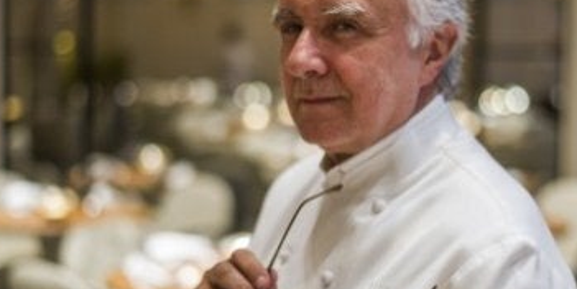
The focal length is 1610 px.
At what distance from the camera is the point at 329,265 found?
1710 millimetres

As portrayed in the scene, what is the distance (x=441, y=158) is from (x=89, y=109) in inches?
374

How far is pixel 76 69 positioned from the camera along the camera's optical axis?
11393mm

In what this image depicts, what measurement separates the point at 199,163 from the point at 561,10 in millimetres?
3666

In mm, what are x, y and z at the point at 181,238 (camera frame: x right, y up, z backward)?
(-387, -342, -5845)

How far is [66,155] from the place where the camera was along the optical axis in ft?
35.4

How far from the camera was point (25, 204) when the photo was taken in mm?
7622

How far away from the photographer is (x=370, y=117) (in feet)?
5.37

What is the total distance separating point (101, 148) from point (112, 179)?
10.7 feet

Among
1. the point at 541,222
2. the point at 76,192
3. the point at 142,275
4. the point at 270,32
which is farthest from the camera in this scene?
the point at 270,32

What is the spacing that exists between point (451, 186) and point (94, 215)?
6007 mm

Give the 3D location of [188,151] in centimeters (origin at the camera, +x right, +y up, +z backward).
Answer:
(-76, -6, -1225)

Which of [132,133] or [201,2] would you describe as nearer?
[132,133]

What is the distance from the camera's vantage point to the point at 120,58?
1309cm

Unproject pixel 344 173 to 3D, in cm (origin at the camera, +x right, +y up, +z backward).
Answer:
(6, -3, -171)

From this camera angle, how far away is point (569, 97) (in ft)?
27.1

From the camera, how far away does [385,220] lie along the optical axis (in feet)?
5.48

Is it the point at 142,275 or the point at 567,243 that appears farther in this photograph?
the point at 567,243

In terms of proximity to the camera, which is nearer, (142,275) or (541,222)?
(541,222)

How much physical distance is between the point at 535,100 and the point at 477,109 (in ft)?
2.56

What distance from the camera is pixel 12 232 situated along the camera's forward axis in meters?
7.48

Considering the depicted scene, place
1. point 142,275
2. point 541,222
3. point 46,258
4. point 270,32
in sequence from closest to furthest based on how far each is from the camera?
point 541,222 → point 142,275 → point 46,258 → point 270,32

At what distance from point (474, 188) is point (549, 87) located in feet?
33.3
